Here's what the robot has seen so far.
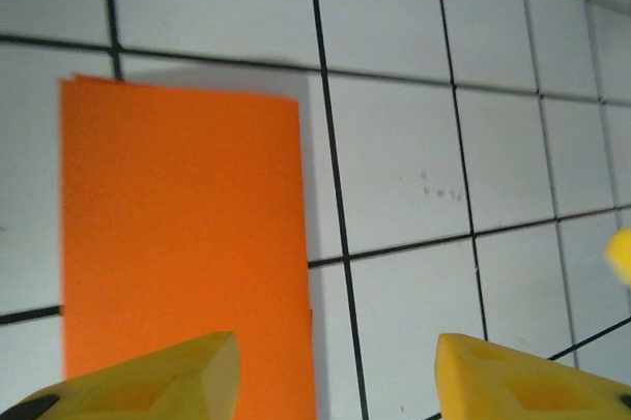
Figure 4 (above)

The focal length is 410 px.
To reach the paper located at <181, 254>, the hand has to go left.
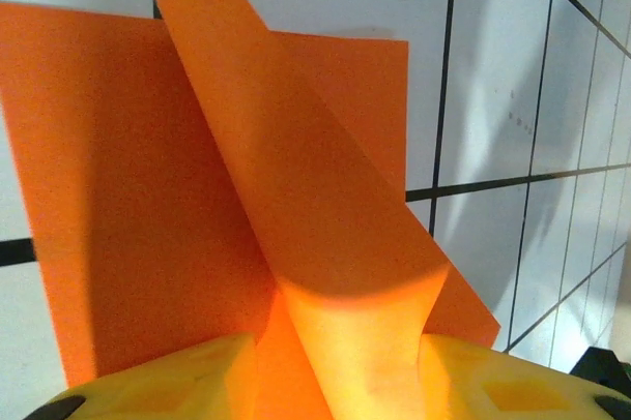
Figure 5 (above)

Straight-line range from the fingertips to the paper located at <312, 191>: 4.1cm.
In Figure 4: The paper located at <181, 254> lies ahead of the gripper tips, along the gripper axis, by 7.5cm.
